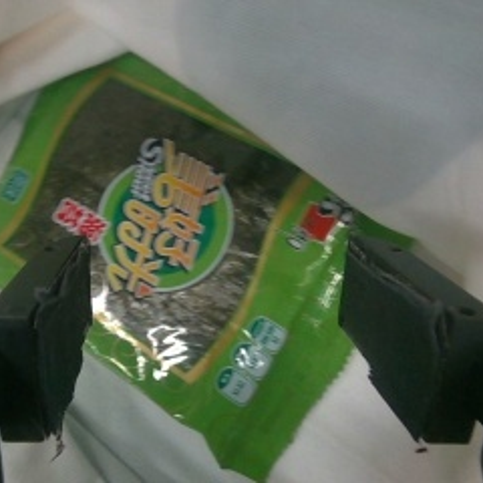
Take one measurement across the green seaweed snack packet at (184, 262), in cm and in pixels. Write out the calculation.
True span ≈ 14.5 cm
Edge pixels: (19, 147), (339, 370)
Span in pixels = sqrt((339 - 19)^2 + (370 - 147)^2) = 390 px
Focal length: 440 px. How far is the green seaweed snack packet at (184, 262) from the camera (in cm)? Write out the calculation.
Distance from the camera = focal length * true span / span in pixels = 440 * 14.5 / 390 = 16.4 cm
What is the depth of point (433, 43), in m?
0.10
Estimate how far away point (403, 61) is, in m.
0.11
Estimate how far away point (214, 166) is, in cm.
15.8
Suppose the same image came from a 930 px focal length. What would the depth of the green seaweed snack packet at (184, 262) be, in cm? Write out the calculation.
Distance from the camera = focal length * true span / span in pixels = 930 * 14.5 / 390 = 34.6 cm
